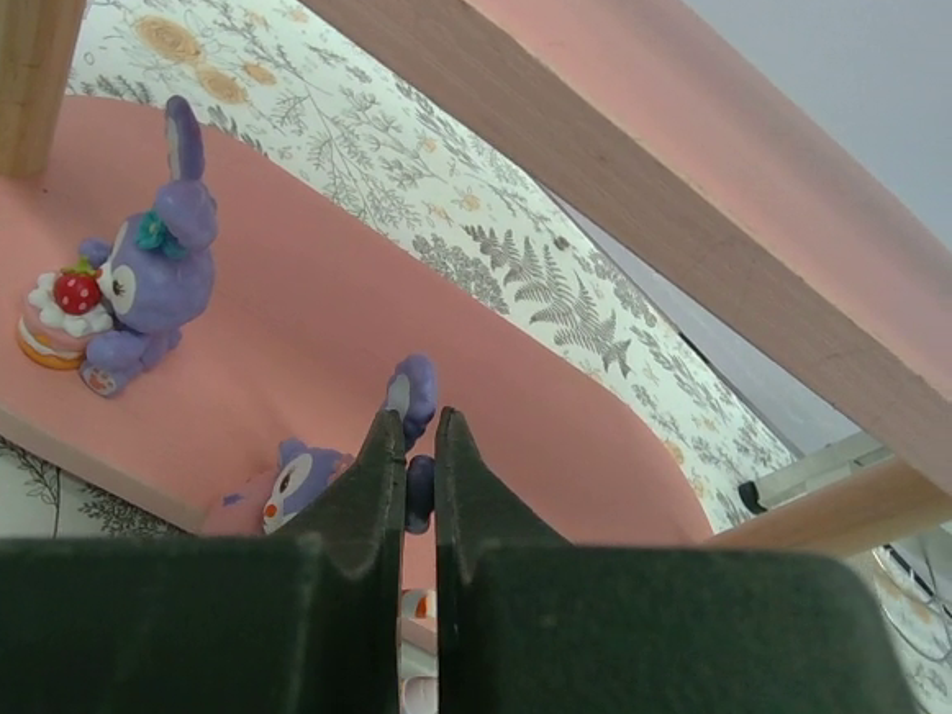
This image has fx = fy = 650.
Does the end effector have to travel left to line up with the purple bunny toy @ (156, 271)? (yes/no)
Yes

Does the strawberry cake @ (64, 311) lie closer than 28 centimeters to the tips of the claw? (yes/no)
Yes

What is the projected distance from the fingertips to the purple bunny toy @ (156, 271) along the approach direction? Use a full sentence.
Projected onto the approach axis, the distance from the fingertips to the purple bunny toy @ (156, 271) comes to 4.6 centimeters.

